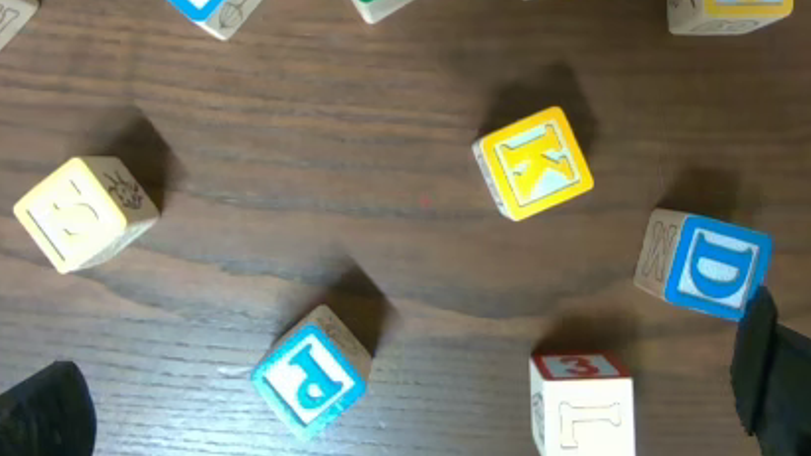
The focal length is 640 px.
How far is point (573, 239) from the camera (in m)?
0.244
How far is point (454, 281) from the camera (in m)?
0.245
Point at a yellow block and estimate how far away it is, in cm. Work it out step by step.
Location: (529, 156)
Opposite edges: (487, 185), (578, 145)
Apparent size = √((578 - 487)² + (185 - 145)²) = 99 px
True size ≈ 3.3 cm
Distance = focal length × true size / apparent size = 640 × 3.3 / 99 = 21.3 cm
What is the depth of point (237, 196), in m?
0.247
